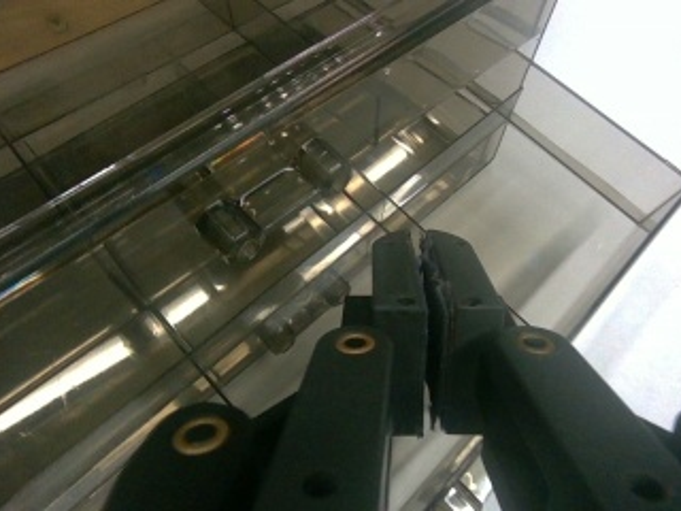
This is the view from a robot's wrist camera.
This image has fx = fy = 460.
[request] How far apart are the spot at column 352, row 92 and the open drawer seen at column 573, row 201 in real space, point to point? Measure in cm. Round it. Digits only.
[reply] 14
[request] Report the depth value at the spot at column 660, row 422. Measure in cm. Round it. Digits only.
[reply] 16
[request] Is the open drawer seen at column 573, row 201 more distant from the camera than 10 centimeters?
[reply] Yes
[request] What's the 3D distance the spot at column 645, row 394 to the spot at column 418, row 201? Measure in cm. Round it. Digits only.
[reply] 11
